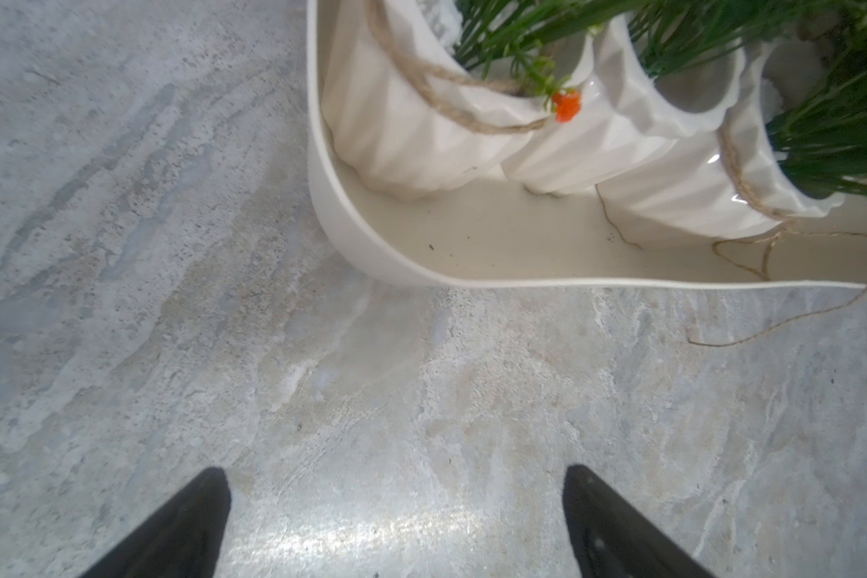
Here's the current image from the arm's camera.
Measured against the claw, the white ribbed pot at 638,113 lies right.
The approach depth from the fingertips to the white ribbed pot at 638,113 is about 8.9 cm.
